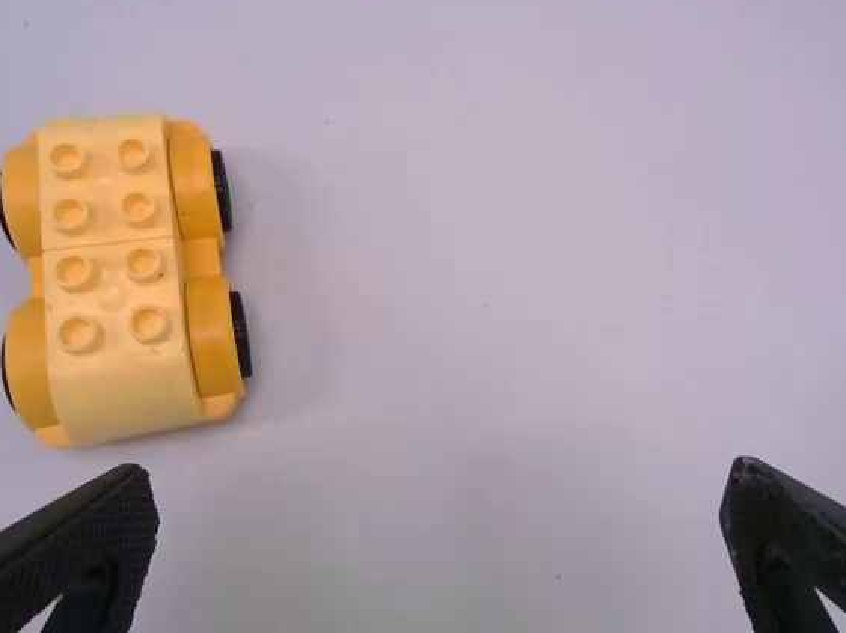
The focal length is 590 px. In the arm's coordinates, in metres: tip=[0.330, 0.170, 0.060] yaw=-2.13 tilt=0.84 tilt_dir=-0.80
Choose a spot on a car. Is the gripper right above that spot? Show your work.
Car: pixel (119, 288)
Going straight down, the gripper lands at: (359, 496)
Gap right in the image: about -0.069 m
Gap up in the image: about 0.049 m
Image right, in the arm's axes = (cos(yaw), sin(yaw)) = (cos(-2.13), sin(-2.13)) = (-0.531, -0.848)
Image up, in the arm's axes = (-sin(yaw), cos(yaw)) = (0.848, -0.531)
Move = gap right * image right + gap up * image up = -0.069 * (-0.531, -0.848) + 0.049 * (0.848, -0.531) = (0.078, 0.032) m
Goal = tip + move = (0.330, 0.170) + (0.078, 0.032) = (0.408, 0.202) m
Distance to move = sqrt(0.078^2 + 0.032^2) = 0.084 m
Lined up (within 0.02 m)? 0.084 >= 0.02, so no
